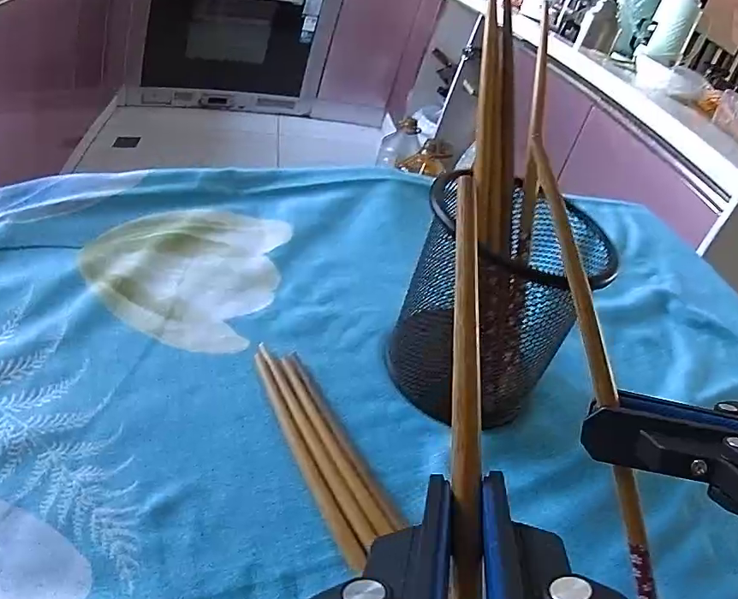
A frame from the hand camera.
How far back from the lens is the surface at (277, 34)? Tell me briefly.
Depth: 207.9 cm.
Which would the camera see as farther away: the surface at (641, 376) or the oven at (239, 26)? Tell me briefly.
It's the oven at (239, 26).
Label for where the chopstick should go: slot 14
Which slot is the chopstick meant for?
Slot 14
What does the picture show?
Two grippers hold wooden chopsticks by a black mesh cup on a cloth-covered table in a kitchen.
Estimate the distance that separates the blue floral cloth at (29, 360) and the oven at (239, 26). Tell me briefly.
They're about 221.0 cm apart.
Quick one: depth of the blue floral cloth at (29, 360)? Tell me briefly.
Its depth is about 21.8 cm.
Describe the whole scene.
A table covered with a blue patterned cloth holds a black mesh cup with chopsticks standing in it, and more chopsticks lie beside it. Two grippers hold chopsticks near the cup. Behind the table is a kitchen with pink cabinets, an oven and a cluttered counter.
